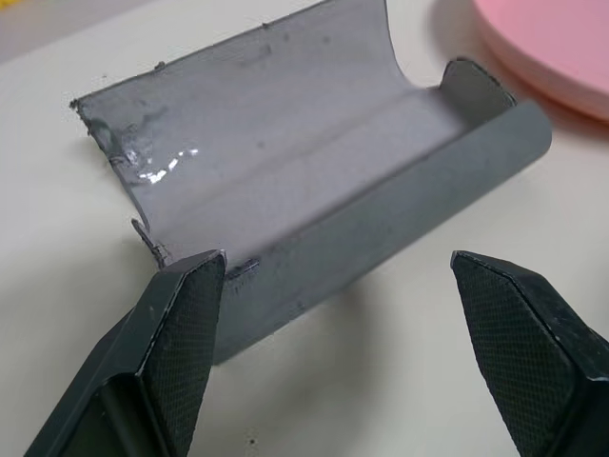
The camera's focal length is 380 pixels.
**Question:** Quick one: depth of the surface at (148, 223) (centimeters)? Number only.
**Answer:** 15.2

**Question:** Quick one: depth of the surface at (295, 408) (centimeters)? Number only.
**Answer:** 11.5

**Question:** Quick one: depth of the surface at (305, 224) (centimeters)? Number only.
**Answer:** 15.0

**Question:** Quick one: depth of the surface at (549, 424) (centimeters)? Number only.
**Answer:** 6.3

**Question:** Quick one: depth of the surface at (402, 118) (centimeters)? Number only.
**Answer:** 18.0

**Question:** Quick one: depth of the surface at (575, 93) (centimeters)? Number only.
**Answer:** 16.6

